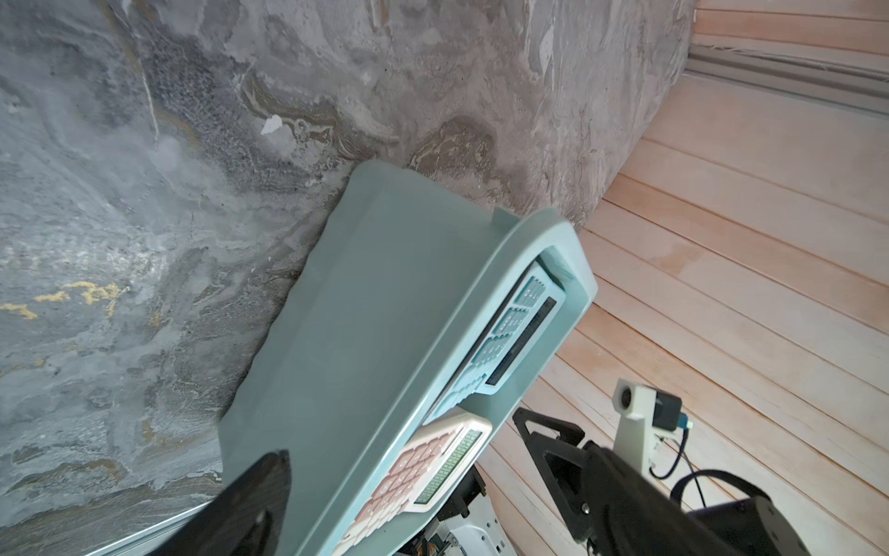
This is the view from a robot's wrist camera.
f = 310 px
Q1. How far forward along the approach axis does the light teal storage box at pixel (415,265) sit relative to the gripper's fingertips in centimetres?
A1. 7.9 cm

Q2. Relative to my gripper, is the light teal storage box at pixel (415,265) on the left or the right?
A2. Left

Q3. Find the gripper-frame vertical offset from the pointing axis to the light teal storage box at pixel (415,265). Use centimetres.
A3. 2.6 cm up

